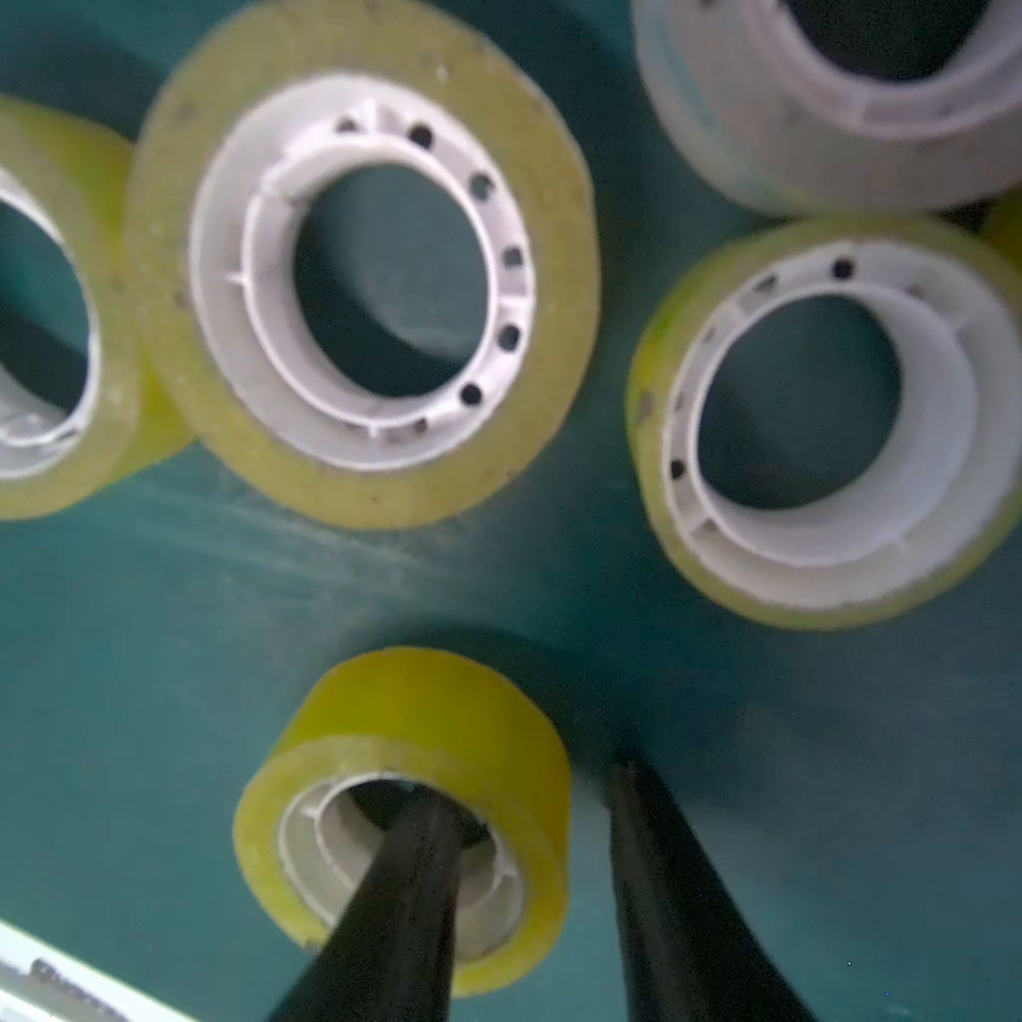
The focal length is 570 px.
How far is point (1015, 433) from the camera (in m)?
0.06
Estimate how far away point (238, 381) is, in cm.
6.8
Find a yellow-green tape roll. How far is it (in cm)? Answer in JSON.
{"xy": [316, 90], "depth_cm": 5.9}
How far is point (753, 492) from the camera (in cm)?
7.8
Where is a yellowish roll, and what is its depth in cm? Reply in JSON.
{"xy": [412, 714], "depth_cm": 7.8}
